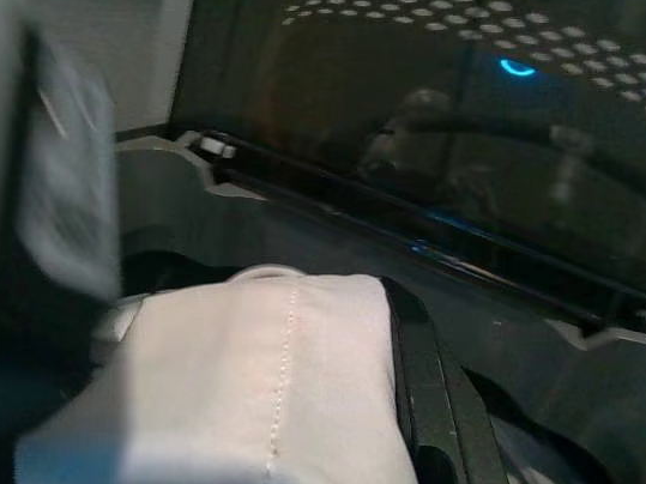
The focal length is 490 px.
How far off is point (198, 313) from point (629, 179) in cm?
32.3

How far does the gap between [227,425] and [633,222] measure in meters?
0.333

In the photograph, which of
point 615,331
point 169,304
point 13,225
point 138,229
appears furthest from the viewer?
point 138,229

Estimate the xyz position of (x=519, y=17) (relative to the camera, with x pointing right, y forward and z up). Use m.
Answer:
(0.129, 0.315, 0.148)

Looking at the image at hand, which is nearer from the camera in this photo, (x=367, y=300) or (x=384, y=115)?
(x=367, y=300)

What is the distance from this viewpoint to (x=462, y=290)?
1.152ft

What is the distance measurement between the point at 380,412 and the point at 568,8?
0.324 meters

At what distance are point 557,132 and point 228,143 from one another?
0.256m

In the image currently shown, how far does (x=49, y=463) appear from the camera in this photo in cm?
6.4

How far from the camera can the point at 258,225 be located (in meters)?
0.400

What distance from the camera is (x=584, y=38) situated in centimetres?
30.3

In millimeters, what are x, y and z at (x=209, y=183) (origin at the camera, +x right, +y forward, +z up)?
(-95, 403, 49)

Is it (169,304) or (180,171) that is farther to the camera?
(180,171)

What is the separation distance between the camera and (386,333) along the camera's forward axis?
8.2 centimetres

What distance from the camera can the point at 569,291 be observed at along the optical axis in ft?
1.091

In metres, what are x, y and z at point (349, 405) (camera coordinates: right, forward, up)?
(0.004, 0.068, -0.023)

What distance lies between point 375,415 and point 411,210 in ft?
1.023

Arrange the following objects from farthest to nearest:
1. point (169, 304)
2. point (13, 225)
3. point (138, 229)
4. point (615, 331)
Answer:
1. point (138, 229)
2. point (615, 331)
3. point (169, 304)
4. point (13, 225)

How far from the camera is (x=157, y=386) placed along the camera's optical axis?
0.224ft

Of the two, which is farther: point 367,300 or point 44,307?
point 367,300

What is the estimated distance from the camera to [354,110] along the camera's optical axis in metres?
0.380

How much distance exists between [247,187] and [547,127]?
0.760ft

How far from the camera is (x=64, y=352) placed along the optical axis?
0.220 feet
